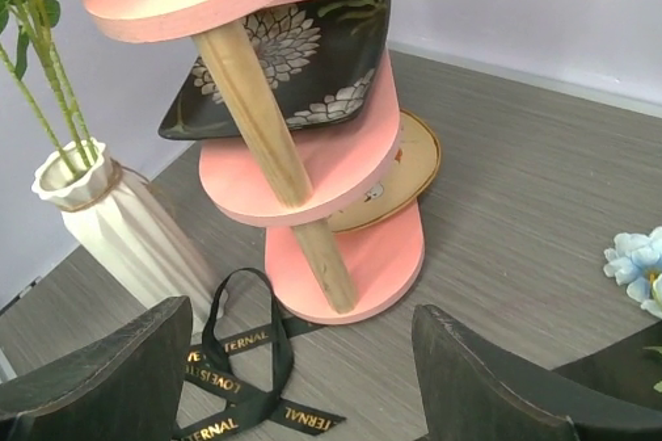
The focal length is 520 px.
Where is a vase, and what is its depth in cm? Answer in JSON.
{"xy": [110, 209], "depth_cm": 44.0}
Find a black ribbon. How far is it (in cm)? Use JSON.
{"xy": [249, 406], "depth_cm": 49.7}
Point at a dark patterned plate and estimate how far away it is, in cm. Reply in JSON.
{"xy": [320, 47], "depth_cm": 47.8}
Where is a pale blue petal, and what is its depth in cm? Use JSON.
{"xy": [640, 288], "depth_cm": 45.4}
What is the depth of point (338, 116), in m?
0.399
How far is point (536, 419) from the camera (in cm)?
7.0
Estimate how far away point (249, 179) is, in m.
0.419
